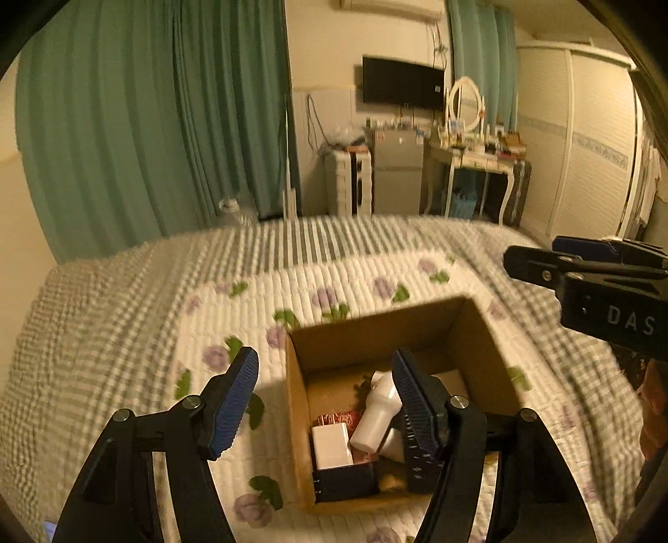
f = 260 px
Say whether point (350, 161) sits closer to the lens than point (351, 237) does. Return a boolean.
False
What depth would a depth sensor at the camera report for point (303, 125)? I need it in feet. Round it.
Around 6 feet.
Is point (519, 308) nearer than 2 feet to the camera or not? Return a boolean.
True
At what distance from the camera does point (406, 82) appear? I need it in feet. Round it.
Around 5 feet.
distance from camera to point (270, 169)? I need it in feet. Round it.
Around 7 feet.
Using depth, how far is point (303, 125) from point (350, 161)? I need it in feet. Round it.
Around 2 feet.
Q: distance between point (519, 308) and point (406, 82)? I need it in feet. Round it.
Around 7 feet.
